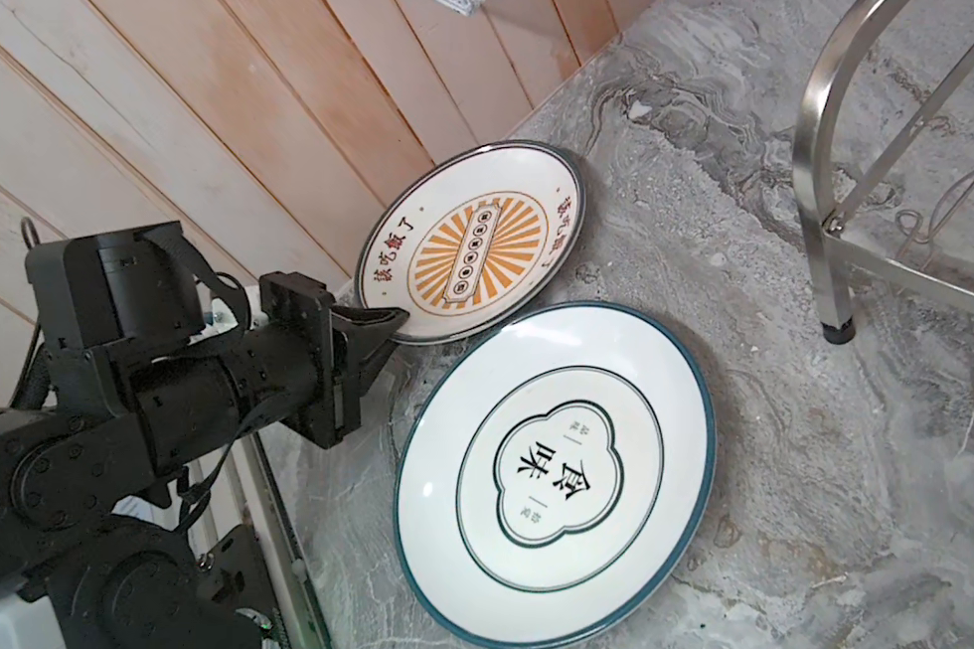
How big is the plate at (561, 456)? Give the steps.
Real size ≈ 19.5 cm
Edges: (425, 606), (683, 348)
Apparent size = √((683 - 425)² + (606 - 348)²) = 365 px
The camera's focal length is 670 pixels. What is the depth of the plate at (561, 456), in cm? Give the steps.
Distance = focal length · real size / apparent size = 670 · 19.5 / 365 = 35.8 cm
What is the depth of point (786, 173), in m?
0.45
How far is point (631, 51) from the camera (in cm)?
61.2
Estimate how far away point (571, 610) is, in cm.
33.2
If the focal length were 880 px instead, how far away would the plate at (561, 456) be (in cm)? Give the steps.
Distance = focal length · real size / apparent size = 880 · 19.5 / 365 = 47.0 cm
